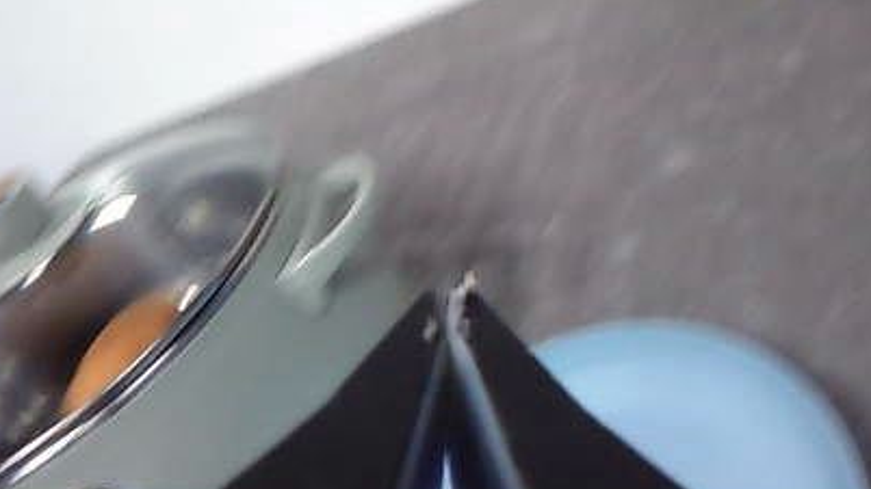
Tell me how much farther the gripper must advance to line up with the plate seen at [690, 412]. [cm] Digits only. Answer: 19.3
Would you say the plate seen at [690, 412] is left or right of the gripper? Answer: right
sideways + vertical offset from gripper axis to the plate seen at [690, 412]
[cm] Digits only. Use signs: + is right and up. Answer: [9.2, -16.3]
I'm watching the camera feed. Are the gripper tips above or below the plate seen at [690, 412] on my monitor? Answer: above
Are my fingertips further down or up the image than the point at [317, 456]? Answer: up
